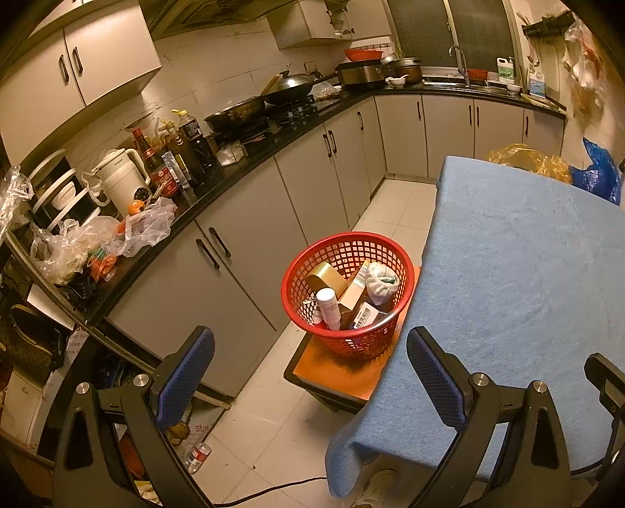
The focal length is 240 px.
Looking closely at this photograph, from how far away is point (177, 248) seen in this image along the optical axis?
612 mm

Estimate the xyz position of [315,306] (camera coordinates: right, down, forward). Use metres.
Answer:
(0.007, 0.082, 0.410)

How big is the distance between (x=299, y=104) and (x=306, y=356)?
1.296m

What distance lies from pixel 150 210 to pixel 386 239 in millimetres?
573

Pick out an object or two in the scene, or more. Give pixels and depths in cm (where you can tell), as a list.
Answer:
- cable (258,494)
- white bottle (328,307): 37.4 cm
- box (358,289): 40.3 cm
- orange stool (340,375): 42.7 cm
- tape roll (326,275): 39.3 cm
- red basket (374,347): 37.9 cm

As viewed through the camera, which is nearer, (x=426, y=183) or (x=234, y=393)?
(x=234, y=393)

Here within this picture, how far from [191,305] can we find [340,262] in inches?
20.24

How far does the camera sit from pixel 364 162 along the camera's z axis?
1.483 m

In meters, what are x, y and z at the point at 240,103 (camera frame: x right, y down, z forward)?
(-0.310, -0.684, 0.858)

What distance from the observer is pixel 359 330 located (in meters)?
0.294

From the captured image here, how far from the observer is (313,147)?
1.014 m

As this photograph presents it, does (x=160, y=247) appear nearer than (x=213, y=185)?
Yes

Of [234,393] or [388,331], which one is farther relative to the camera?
[234,393]

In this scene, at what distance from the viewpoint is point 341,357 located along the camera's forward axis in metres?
0.450

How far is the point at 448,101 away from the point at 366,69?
0.595 meters

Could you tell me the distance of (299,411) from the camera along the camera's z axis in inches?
34.25

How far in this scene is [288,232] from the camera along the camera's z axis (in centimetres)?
102.1

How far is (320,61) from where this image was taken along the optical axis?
5.248 feet
